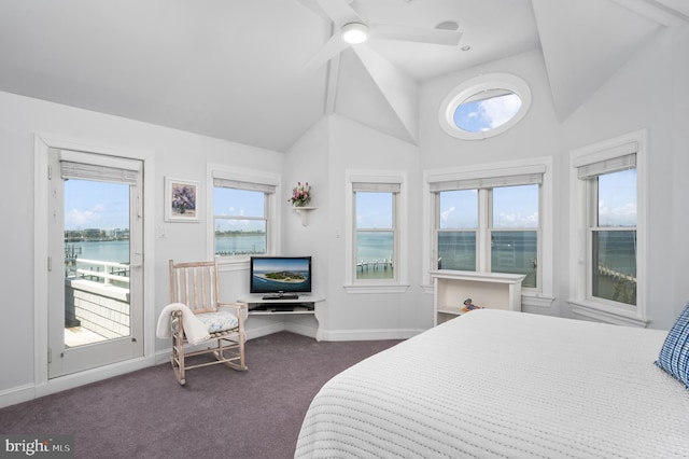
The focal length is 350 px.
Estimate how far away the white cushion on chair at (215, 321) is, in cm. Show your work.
Edges: (201, 322), (238, 318)
Physical size ≈ 33.3 cm
Size in the image = √((238 - 201)² + (322 - 318)²) = 37 px
Distance = focal length × physical size / size in the image = 350 × 33.3 / 37 = 315.0 cm
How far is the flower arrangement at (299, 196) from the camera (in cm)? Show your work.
Edges: (299, 181), (299, 207)
Physical size ≈ 31.5 cm
Size in the image = 207 - 181 = 26 px
Distance = focal length × physical size / size in the image = 350 × 31.5 / 26 = 424.0 cm
